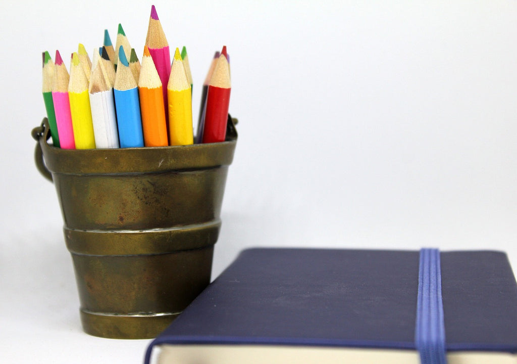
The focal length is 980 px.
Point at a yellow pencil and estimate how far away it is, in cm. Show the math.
Location: (179, 104)
Edges: (176, 48), (181, 144)
Span in the image = sqrt((181 - 176)^2 + (144 - 48)^2) = 96 px
Actual span ≈ 3.0 cm
Depth = focal length * actual span / span in the image = 980 * 3.0 / 96 = 30.6 cm
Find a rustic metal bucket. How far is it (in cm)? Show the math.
Location: (137, 227)
Edges: (131, 337), (144, 147)
Span in the image = sqrt((144 - 131)^2 + (337 - 147)^2) = 190 px
Actual span ≈ 6.0 cm
Depth = focal length * actual span / span in the image = 980 * 6.0 / 190 = 30.9 cm
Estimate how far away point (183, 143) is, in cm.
31.0
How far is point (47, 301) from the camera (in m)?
0.364
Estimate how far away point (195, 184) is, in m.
0.313
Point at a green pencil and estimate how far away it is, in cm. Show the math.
Location: (49, 96)
Edges: (45, 51), (54, 146)
Span in the image = sqrt((54 - 45)^2 + (146 - 51)^2) = 95 px
Actual span ≈ 3.0 cm
Depth = focal length * actual span / span in the image = 980 * 3.0 / 95 = 30.9 cm
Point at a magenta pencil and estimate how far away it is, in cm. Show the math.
Location: (158, 52)
Edges: (151, 6), (168, 118)
Span in the image = sqrt((168 - 151)^2 + (118 - 6)^2) = 113 px
Actual span ≈ 3.6 cm
Depth = focal length * actual span / span in the image = 980 * 3.6 / 113 = 31.2 cm
